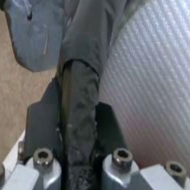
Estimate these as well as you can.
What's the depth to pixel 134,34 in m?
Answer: 0.153 meters
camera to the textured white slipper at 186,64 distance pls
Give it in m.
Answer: 0.155 meters
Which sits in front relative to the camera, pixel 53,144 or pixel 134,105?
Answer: pixel 53,144
